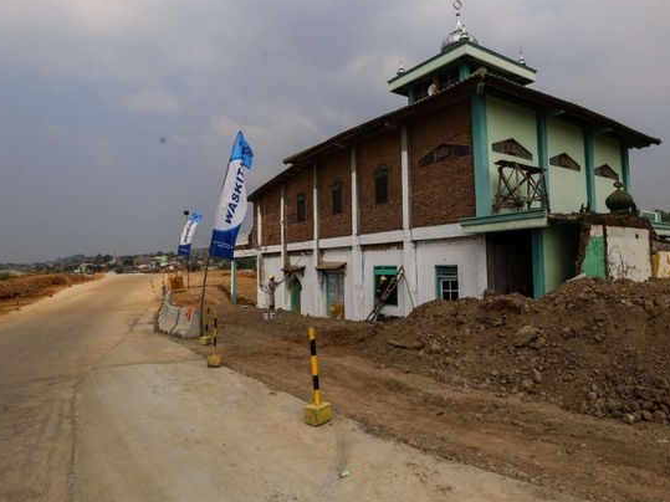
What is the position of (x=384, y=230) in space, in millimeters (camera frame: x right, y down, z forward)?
(1917, -793, 15776)

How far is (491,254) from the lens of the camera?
39.4 ft

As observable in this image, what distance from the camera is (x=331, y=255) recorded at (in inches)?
755

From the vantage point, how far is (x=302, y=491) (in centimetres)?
401

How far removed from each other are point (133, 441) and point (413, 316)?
7372 mm

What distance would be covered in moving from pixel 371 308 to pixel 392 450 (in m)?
11.9

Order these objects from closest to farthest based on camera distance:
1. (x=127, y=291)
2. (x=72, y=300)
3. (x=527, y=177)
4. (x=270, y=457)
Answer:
(x=270, y=457)
(x=527, y=177)
(x=72, y=300)
(x=127, y=291)

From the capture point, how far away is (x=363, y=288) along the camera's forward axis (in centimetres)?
1693

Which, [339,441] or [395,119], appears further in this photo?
[395,119]

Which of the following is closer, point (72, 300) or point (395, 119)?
point (395, 119)

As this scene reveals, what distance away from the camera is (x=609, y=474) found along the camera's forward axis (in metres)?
3.96

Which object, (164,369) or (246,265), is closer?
(164,369)

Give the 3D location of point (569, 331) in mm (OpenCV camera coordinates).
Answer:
(4220, 1431, 7258)

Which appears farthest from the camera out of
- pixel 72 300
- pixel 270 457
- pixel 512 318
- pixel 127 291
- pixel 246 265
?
pixel 246 265

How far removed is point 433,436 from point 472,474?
1.02 metres

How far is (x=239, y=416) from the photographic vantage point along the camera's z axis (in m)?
6.19

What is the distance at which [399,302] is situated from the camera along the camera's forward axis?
49.3 feet

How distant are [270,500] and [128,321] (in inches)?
671

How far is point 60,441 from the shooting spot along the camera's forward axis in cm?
562

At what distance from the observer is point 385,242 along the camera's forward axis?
15.7 m

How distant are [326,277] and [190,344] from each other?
8116 millimetres

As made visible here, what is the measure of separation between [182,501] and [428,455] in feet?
8.01

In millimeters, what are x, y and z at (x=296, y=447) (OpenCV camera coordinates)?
(-419, 2257, 5016)
